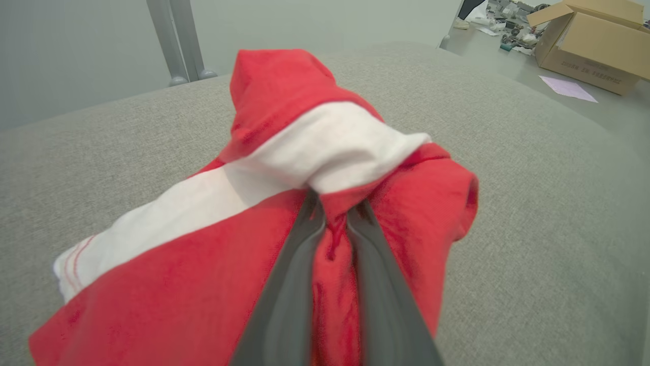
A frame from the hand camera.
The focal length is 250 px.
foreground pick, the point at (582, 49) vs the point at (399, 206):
point at (399, 206)
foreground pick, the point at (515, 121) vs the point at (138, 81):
point at (515, 121)
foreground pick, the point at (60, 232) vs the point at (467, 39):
point at (60, 232)
